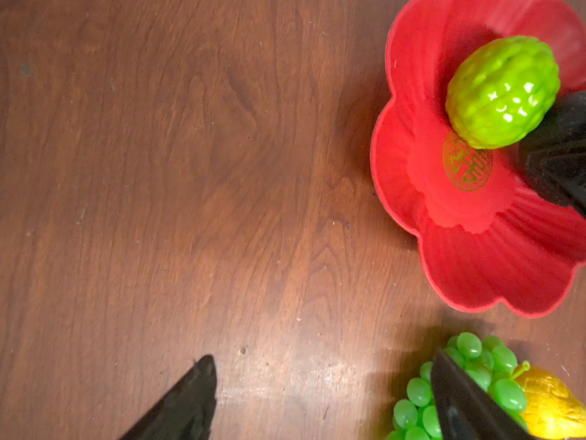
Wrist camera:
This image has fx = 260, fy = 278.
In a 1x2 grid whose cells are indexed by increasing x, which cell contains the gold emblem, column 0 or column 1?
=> column 1
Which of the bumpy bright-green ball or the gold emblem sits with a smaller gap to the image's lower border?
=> the gold emblem
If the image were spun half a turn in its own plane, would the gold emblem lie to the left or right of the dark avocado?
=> right
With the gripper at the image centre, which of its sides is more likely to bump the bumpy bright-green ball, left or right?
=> right
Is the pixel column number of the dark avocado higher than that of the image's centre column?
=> yes
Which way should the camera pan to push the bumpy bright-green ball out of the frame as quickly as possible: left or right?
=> left
